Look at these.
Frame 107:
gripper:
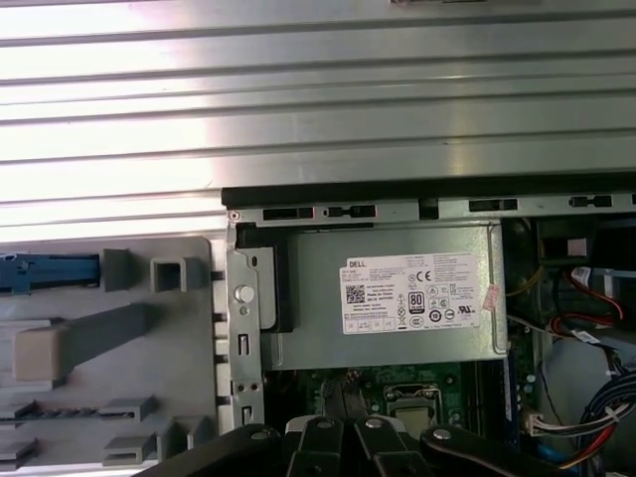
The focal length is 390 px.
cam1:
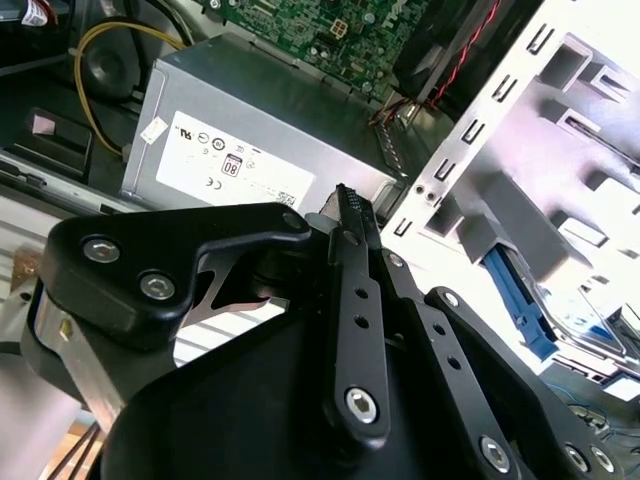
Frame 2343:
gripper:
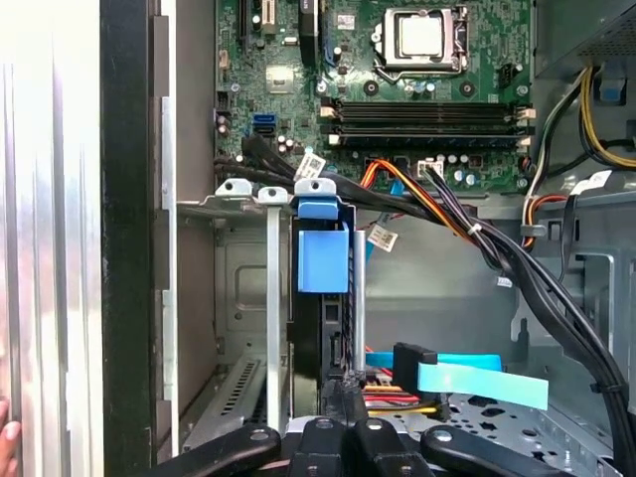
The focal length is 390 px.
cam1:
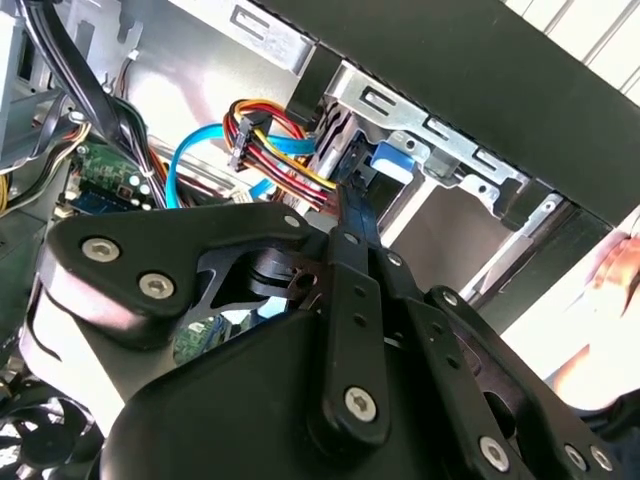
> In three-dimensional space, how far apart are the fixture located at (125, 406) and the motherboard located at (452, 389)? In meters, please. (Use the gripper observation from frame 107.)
Somewhere around 0.292 m.
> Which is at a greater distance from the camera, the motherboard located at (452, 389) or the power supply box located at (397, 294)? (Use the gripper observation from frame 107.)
the motherboard
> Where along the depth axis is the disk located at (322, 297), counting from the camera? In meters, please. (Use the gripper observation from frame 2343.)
About 0.171 m.
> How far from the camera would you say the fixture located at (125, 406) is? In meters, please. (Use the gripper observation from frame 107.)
It's about 0.342 m away.
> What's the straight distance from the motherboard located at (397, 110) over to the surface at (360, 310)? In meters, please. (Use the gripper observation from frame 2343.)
Close to 0.183 m.
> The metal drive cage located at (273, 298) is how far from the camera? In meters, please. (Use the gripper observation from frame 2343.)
It's roughly 0.169 m from the lens.
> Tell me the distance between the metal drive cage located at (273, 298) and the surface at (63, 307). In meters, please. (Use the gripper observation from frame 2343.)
About 0.246 m.
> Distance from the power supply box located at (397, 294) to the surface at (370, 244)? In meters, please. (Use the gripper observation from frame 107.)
Somewhere around 0.032 m.
